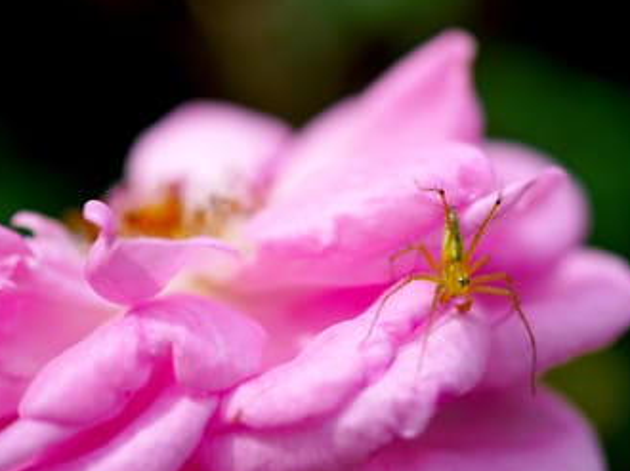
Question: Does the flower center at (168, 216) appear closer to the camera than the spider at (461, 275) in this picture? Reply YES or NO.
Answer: NO

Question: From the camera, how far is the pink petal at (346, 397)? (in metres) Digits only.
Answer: 0.130

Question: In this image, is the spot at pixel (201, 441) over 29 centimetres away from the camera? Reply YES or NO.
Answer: NO

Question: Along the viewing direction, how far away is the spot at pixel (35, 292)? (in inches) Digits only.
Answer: 5.6

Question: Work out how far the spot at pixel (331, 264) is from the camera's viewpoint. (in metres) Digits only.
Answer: 0.144

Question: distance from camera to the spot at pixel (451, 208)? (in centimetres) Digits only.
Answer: 13.8

